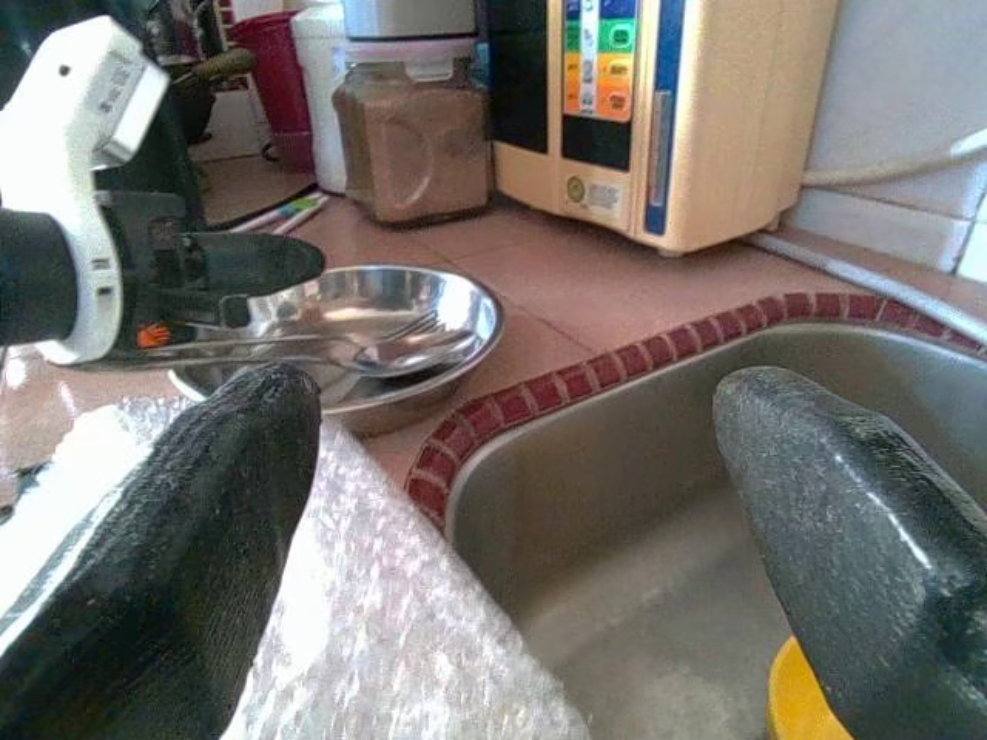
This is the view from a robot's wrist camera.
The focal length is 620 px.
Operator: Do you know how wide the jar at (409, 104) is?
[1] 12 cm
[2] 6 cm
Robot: [1] 12 cm
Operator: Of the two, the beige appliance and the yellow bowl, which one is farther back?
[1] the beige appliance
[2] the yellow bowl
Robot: [1] the beige appliance
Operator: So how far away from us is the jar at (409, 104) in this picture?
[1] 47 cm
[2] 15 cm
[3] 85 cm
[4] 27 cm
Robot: [1] 47 cm
